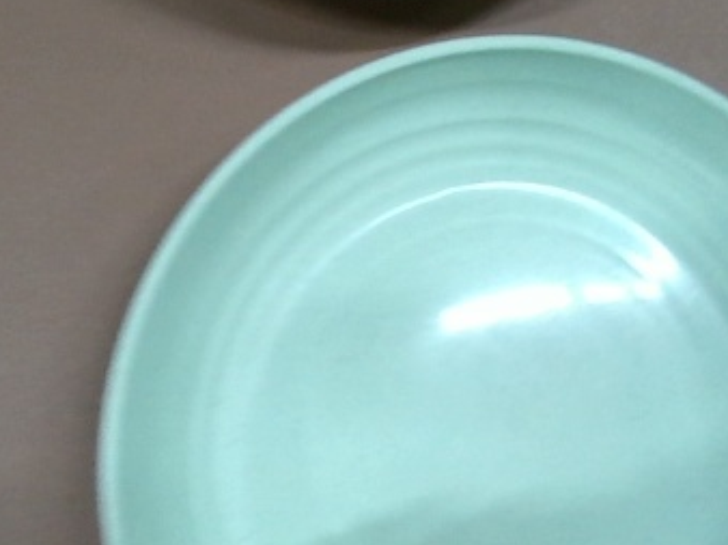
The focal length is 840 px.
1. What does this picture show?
A round, pale green plate or shallow dish sits on a brownish surface, with the edge of a dark object at the top.
2. What depth would a depth sensor at the camera report for the plate at <567, 358>? Answer in a sentence.
Its depth is about 21.6 centimeters.
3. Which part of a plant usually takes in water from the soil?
The roots
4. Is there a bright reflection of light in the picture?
Yes, there is a bright reflection of light.
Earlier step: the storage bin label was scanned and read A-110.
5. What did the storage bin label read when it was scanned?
The storage bin label read A-110.
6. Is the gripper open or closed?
Can't tell, no gripper is visible
